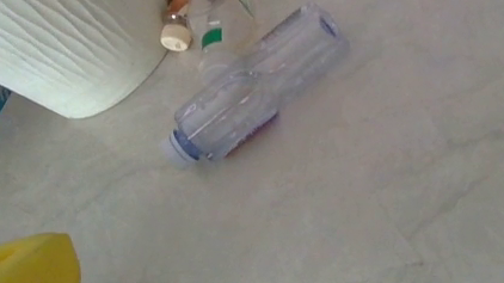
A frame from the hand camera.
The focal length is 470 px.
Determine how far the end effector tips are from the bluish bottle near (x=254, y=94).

Roughly 29.2 centimetres

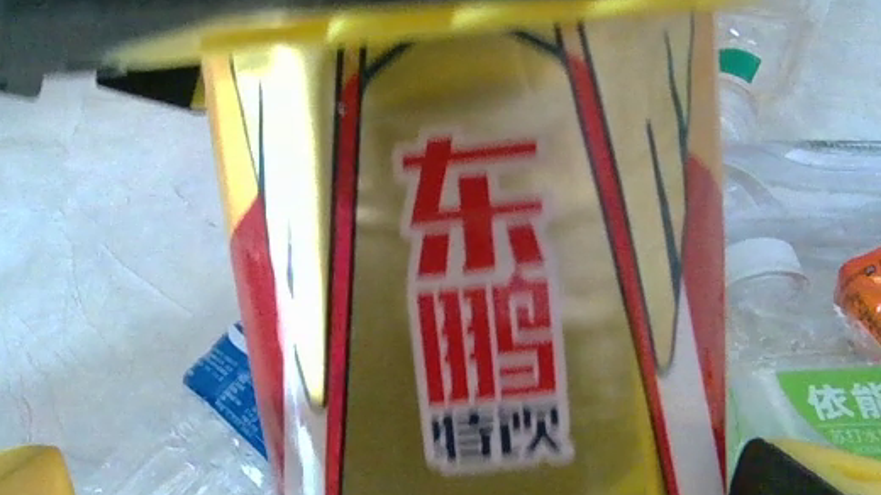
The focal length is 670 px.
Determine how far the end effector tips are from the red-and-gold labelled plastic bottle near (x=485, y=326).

Roughly 3.6 centimetres

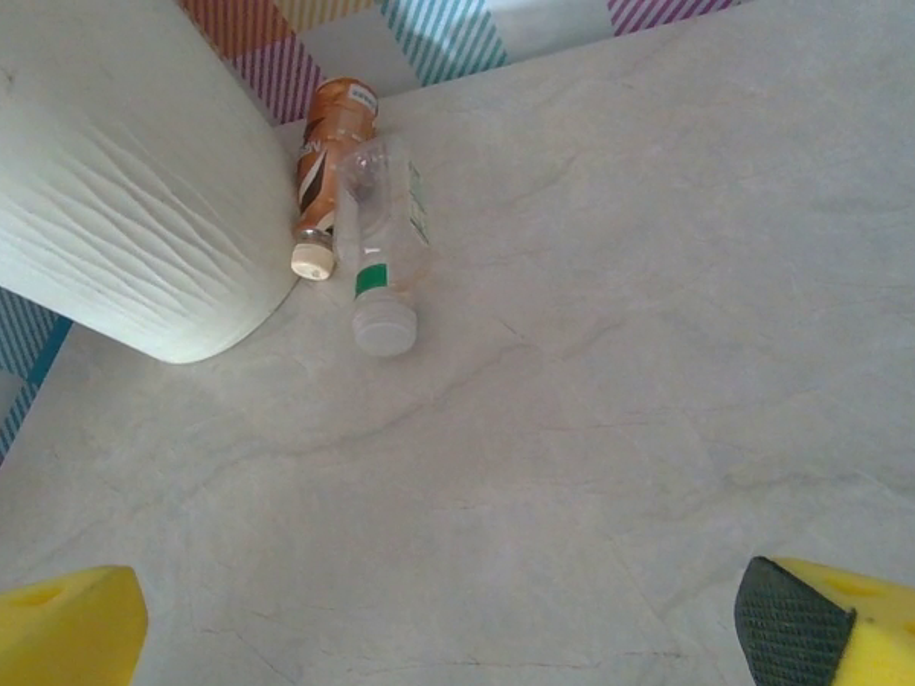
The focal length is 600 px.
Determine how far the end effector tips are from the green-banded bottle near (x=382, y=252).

Roughly 32.7 centimetres

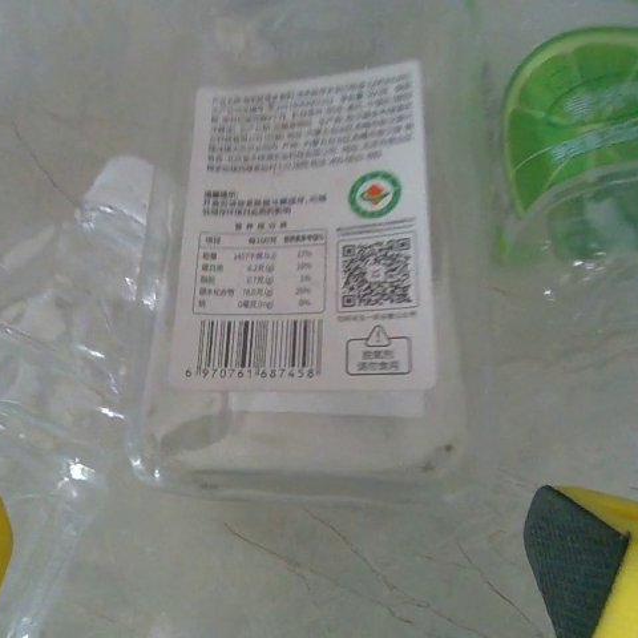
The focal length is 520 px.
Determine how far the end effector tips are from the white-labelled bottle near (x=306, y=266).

Roughly 5.8 centimetres

